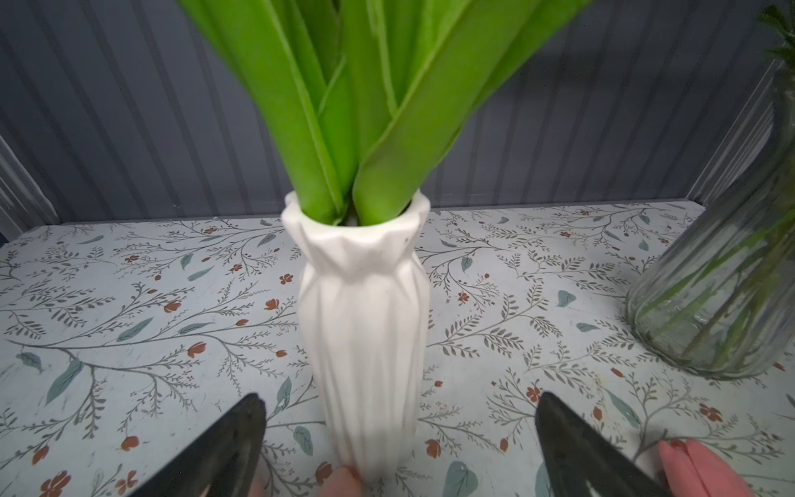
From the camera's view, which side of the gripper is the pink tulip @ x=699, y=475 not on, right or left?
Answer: left
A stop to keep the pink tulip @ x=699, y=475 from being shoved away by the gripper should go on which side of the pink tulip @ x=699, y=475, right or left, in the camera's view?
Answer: right
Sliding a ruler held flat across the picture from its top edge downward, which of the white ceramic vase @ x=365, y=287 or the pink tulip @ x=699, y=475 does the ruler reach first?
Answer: the white ceramic vase
